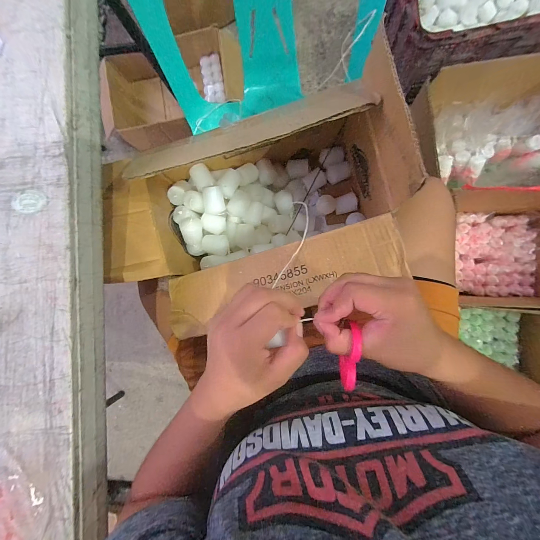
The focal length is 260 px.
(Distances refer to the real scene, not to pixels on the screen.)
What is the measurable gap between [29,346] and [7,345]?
25mm

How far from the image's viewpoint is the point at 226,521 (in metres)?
0.183

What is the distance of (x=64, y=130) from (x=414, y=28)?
34.19 inches

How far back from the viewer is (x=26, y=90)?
289mm

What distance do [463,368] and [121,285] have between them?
1.138 m

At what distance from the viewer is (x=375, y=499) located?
183 mm

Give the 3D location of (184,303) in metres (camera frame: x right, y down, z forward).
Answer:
(-0.132, 0.051, 0.391)

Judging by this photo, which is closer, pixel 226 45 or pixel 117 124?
pixel 226 45

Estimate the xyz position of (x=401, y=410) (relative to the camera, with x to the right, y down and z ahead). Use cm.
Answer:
(12.5, 13.3, 24.1)

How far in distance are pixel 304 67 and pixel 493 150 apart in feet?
2.421

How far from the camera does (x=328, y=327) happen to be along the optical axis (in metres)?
0.218

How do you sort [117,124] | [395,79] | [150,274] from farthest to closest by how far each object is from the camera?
[117,124]
[150,274]
[395,79]

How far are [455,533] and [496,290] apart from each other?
2.705 ft

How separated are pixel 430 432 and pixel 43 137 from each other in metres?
0.487

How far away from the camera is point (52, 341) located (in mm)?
276

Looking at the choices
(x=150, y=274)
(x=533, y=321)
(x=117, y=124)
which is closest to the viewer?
(x=150, y=274)

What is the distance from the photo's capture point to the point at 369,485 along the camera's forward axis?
19.1 centimetres

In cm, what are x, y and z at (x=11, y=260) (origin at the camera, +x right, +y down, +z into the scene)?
(-28.6, -1.0, 28.2)

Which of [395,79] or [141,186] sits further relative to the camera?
[141,186]

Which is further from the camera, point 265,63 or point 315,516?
point 265,63

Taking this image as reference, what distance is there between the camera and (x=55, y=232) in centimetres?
28.0

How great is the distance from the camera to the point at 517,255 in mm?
745

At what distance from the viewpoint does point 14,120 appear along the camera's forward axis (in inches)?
11.34
